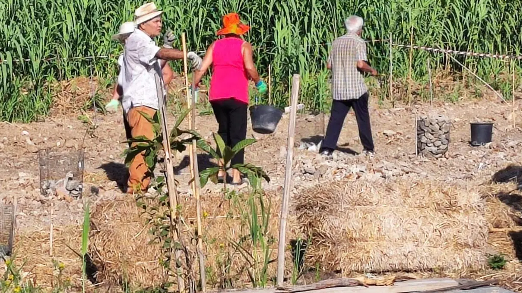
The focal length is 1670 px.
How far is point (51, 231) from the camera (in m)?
11.55
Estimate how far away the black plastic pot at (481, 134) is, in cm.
1940.3
